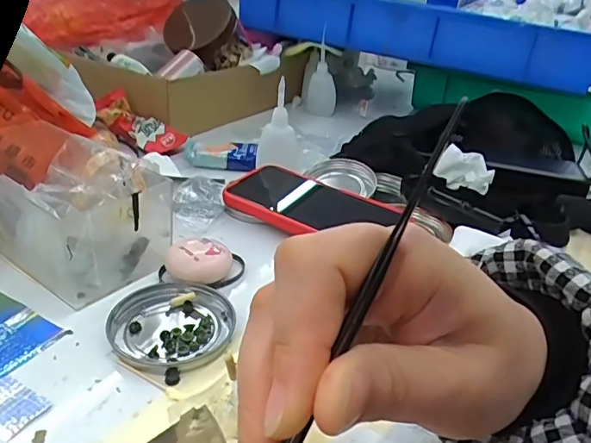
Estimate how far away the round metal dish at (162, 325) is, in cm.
32.4
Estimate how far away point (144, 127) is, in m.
0.58
